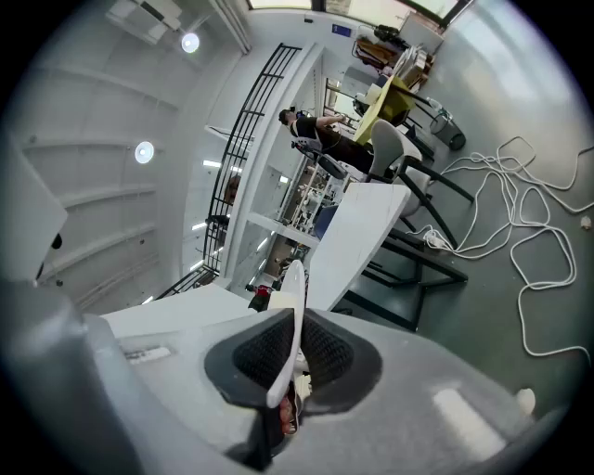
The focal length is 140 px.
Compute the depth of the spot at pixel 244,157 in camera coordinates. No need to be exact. Roughly 10 feet.
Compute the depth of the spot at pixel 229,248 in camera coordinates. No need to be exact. Roughly 12 feet.
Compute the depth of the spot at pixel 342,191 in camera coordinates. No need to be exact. Roughly 11 feet.
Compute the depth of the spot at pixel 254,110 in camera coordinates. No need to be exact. Roughly 9 feet.
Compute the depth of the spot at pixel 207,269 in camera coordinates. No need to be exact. Roughly 14 feet.
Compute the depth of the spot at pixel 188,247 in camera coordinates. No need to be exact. Roughly 14 feet.
